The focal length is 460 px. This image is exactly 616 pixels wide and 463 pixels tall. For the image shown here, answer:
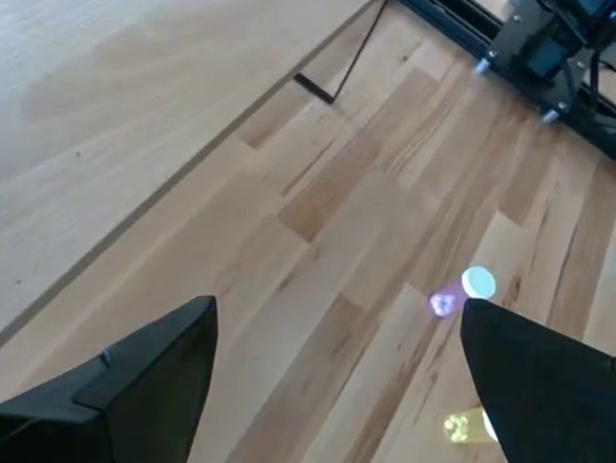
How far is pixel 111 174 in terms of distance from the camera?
212mm

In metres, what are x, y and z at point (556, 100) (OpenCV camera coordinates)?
(0.306, -0.161, 0.567)

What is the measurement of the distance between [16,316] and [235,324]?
7.38 inches

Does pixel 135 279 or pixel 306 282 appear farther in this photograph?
pixel 306 282

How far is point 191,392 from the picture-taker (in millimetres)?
87

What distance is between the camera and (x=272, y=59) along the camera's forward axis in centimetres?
27.4

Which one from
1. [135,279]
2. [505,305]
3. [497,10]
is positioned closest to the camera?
[135,279]

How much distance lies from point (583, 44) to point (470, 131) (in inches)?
6.42

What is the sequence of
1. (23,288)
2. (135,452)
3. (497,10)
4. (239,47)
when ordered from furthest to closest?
(497,10), (239,47), (23,288), (135,452)

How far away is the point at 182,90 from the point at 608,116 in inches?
23.40

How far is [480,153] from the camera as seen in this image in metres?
0.52

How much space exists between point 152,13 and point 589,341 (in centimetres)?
46.6

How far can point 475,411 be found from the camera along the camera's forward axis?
1.195 feet

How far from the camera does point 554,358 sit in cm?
7.5

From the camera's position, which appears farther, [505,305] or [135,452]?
[505,305]

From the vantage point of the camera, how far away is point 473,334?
10.1 centimetres

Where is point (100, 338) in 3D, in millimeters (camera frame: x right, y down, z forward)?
(-144, 74, 317)

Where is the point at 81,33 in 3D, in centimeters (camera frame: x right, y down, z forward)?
(-11.9, -10.4, 24.3)

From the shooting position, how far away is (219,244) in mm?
374

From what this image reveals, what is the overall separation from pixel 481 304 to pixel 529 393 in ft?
0.08

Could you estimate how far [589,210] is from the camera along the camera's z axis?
53.0 centimetres

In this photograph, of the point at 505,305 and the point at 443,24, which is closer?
the point at 505,305

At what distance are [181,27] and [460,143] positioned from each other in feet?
1.14
